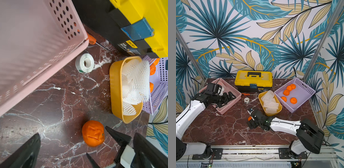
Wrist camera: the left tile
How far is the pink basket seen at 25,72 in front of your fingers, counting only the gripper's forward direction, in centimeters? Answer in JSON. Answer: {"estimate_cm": 14.0}
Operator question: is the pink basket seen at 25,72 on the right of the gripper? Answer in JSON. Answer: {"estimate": false}
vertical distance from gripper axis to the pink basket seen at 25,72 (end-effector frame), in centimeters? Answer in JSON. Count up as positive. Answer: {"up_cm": 1.3}
